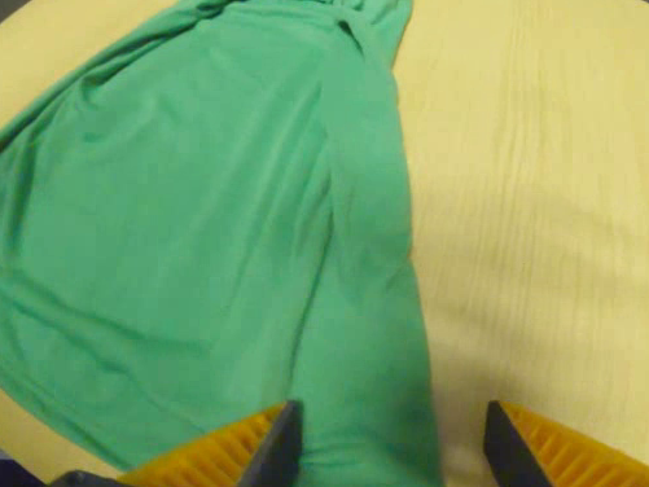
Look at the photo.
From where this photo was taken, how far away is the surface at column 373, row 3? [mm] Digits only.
287

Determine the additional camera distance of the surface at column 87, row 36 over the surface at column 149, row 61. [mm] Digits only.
73

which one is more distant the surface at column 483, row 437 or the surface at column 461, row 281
surface at column 461, row 281

